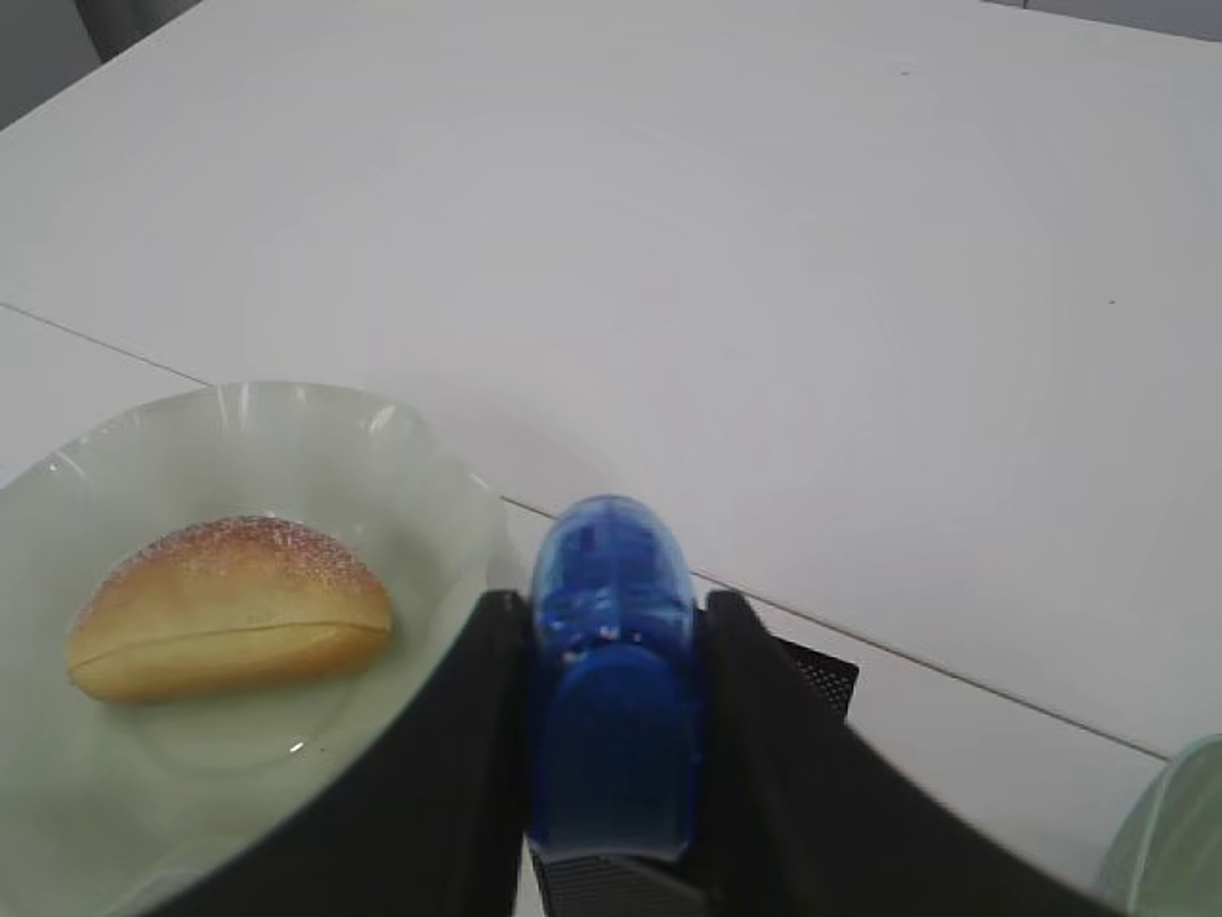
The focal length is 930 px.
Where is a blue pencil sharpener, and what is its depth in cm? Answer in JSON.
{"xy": [613, 669], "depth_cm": 9.4}
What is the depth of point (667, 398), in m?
0.48
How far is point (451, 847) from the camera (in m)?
0.07
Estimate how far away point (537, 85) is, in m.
0.69
